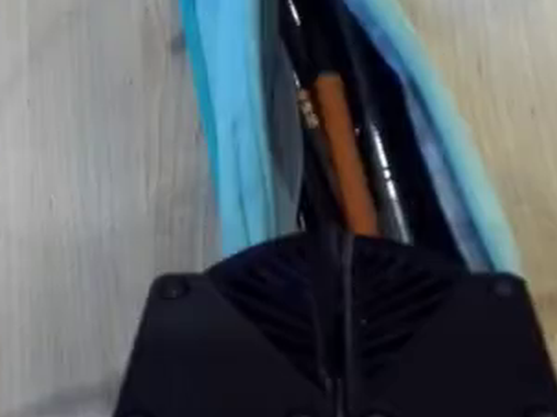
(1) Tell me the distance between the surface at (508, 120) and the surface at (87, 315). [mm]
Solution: About 195 millimeters.
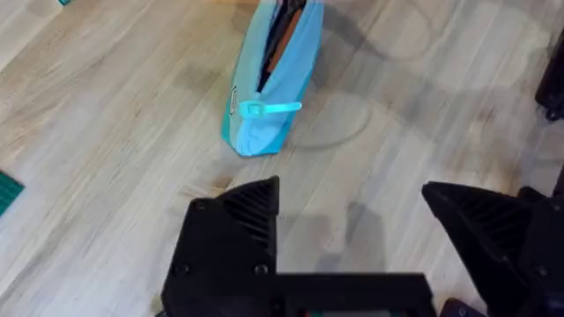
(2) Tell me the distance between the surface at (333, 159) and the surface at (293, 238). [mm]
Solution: About 110 millimeters.
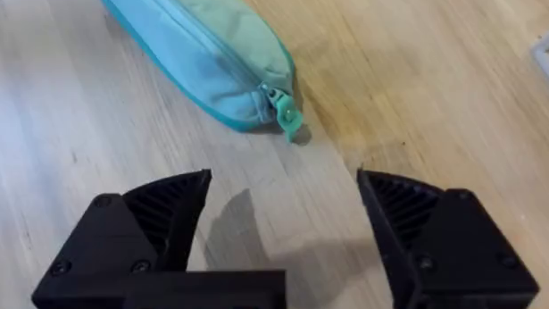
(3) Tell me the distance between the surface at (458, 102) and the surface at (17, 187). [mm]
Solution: About 395 millimeters.
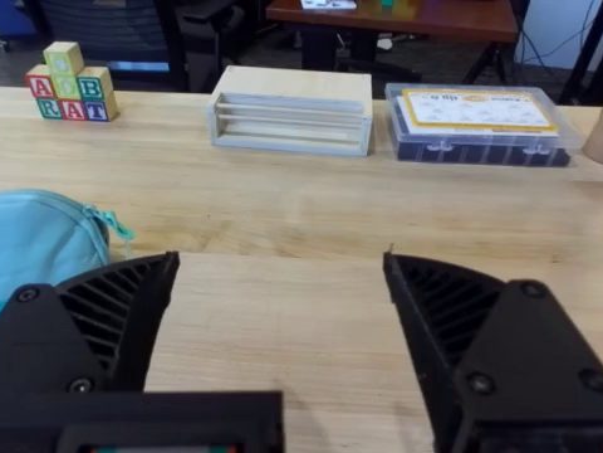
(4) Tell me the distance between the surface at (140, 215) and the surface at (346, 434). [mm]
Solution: About 274 millimeters.
